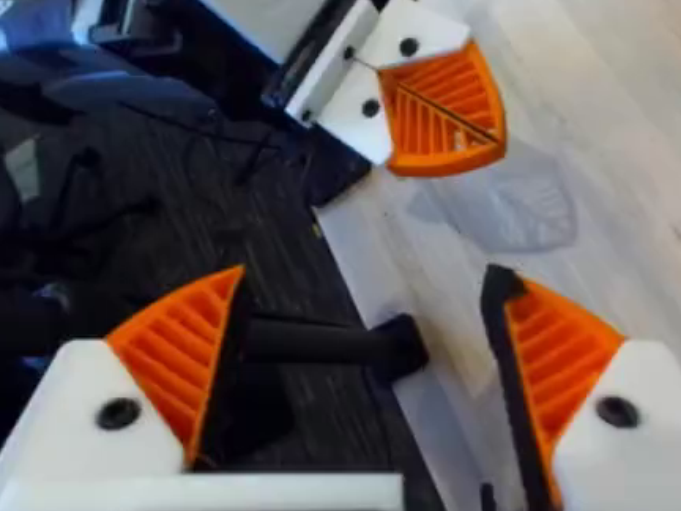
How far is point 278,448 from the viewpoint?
5.067 ft

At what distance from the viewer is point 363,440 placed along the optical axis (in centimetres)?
142.9

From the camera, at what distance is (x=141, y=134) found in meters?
2.122

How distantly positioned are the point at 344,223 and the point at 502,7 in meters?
0.223

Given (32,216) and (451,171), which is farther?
(32,216)

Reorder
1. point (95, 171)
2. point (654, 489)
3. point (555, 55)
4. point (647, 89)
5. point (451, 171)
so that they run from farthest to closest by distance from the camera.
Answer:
point (95, 171)
point (555, 55)
point (647, 89)
point (451, 171)
point (654, 489)

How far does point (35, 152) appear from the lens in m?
2.426

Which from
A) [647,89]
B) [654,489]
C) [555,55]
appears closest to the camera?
[654,489]

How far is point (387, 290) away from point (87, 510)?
0.394 m

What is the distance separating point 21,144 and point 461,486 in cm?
260.9

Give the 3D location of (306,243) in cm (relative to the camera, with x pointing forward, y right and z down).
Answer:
(166.4, -9.7, -3.4)

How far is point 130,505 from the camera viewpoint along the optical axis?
97 mm

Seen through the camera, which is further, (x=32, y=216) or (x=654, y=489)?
(x=32, y=216)

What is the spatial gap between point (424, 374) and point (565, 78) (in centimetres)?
25.3

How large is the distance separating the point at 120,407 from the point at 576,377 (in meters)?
0.101

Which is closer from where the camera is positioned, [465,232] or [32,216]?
[465,232]

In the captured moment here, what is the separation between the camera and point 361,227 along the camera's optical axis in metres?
0.505

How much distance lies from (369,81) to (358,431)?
125.4 cm

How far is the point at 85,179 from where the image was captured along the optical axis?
2225 mm

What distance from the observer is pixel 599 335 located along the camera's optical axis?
0.478 feet

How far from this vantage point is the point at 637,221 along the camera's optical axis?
39.4cm

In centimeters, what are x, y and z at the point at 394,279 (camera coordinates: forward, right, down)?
(48.0, 4.6, 2.0)

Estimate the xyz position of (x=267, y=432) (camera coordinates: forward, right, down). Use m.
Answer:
(1.535, -0.194, 0.471)
